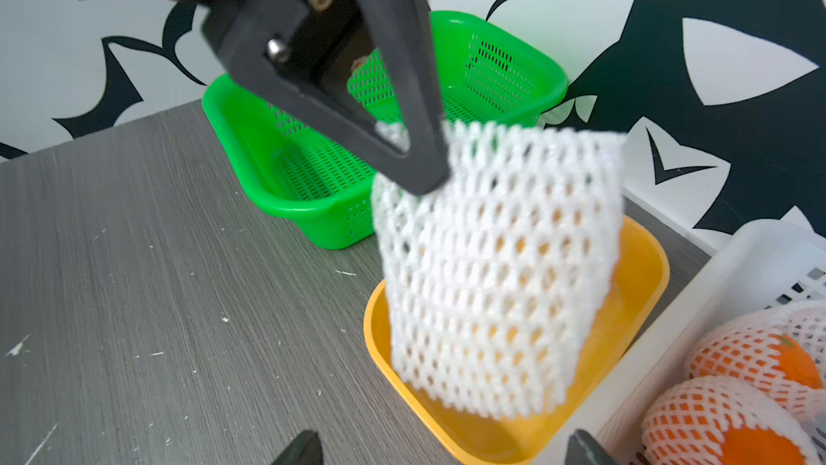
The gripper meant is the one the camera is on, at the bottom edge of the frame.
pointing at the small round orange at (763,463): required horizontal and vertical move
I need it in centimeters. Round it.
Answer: right: 17, then down: 10
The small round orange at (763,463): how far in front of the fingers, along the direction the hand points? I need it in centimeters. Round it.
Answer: 6
